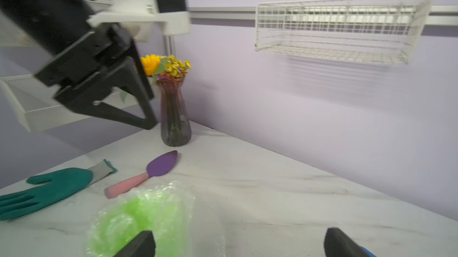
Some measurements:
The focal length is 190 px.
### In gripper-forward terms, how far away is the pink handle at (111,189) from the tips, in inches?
Approx. 10.1 inches

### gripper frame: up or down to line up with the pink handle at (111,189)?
Down

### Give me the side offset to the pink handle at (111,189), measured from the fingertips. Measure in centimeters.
Left: 28.8 centimeters

